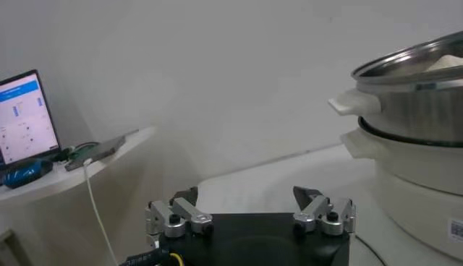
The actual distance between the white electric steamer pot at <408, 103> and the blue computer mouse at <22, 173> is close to fifty-eight centimetres.
